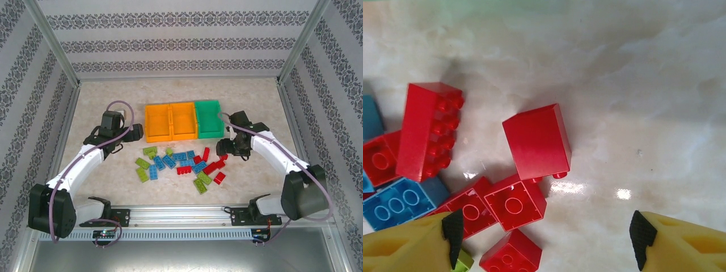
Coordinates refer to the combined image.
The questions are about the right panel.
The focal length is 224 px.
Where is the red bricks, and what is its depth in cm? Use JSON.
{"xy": [513, 204], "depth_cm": 15.5}
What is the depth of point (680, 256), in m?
0.061
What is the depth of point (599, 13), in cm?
13.6
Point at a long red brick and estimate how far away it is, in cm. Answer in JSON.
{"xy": [429, 130], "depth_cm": 13.9}
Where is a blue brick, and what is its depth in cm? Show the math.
Pixel: (397, 206)
Endpoints: (367, 221), (439, 181)
Apparent size = √((439 − 367)² + (221 − 181)²) = 82 px
Physical size ≈ 6.8 cm
Distance = focal length × physical size / apparent size = 224 × 6.8 / 82 = 18.6 cm
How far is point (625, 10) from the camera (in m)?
0.133
